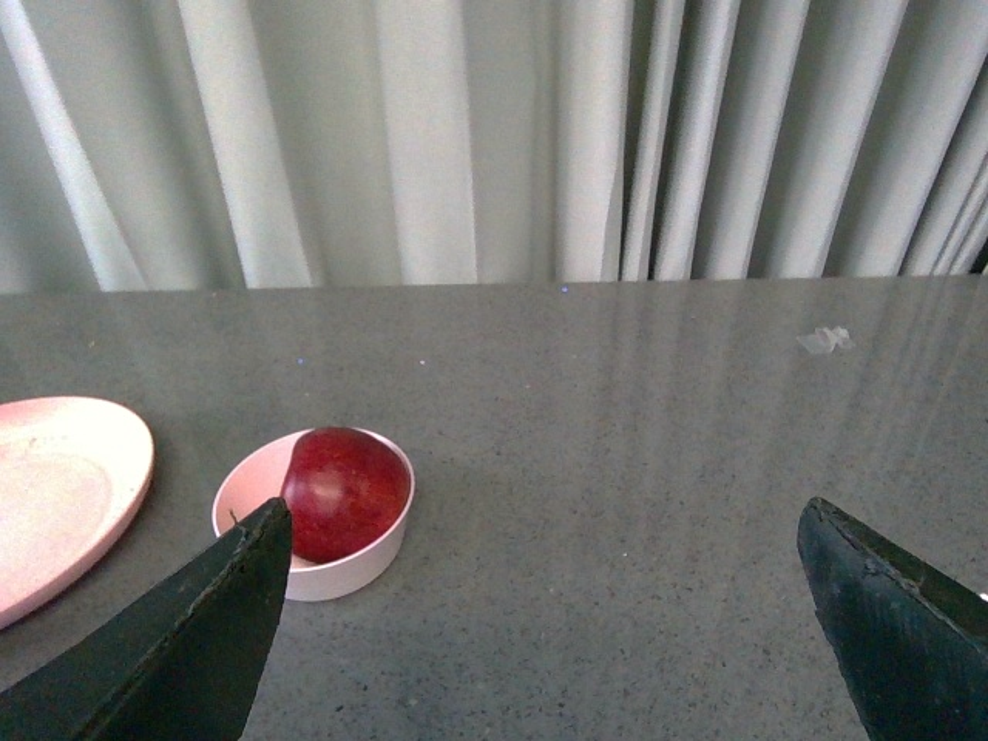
- Estimate the straight-line distance from the gripper tips to the bowl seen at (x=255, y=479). In inches, please. A rough figure will do.
- The fingertips are 14 inches from the bowl.
- Would the gripper have to move left or right to meet the apple?
- Left.
- Along the approach vector, what's the offset from the TCP to the apple? In inches, please. A rough figure will do.
- About 8 inches, forward only.
